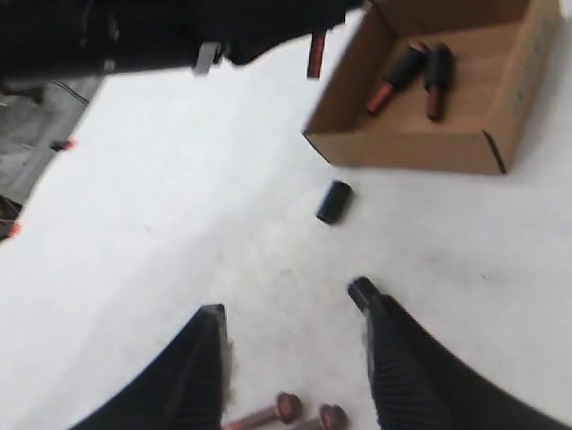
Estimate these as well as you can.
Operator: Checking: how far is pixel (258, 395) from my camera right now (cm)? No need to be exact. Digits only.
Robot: 33
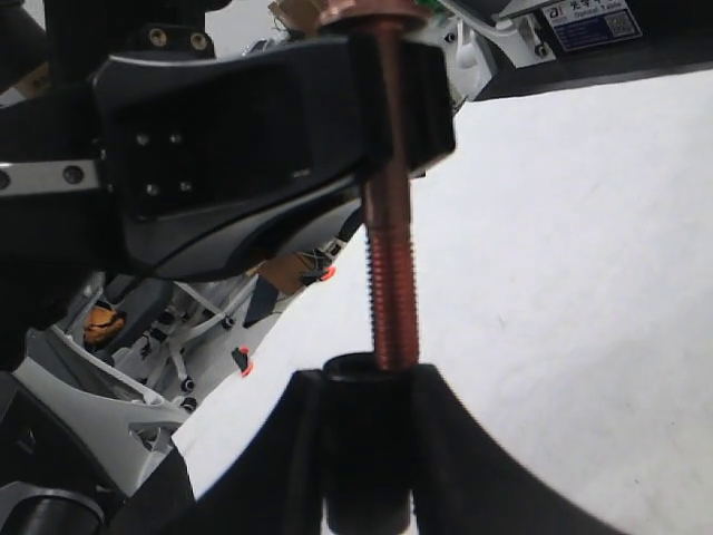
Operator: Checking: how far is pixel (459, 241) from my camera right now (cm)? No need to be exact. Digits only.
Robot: 54
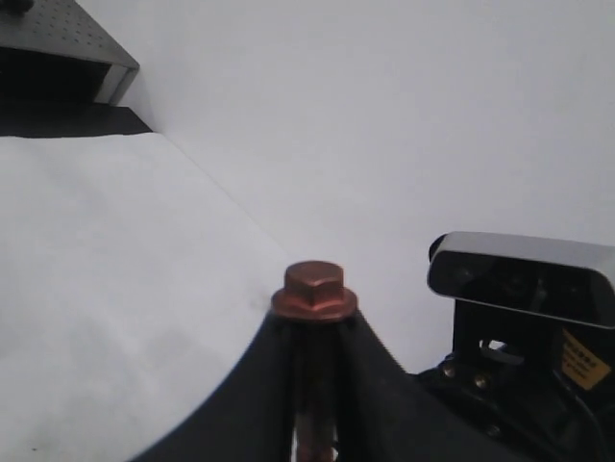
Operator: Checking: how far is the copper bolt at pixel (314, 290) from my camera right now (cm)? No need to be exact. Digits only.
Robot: 11
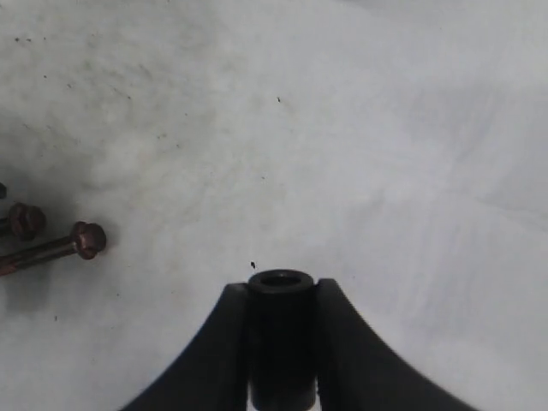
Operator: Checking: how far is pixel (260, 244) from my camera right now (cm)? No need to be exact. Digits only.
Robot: 22
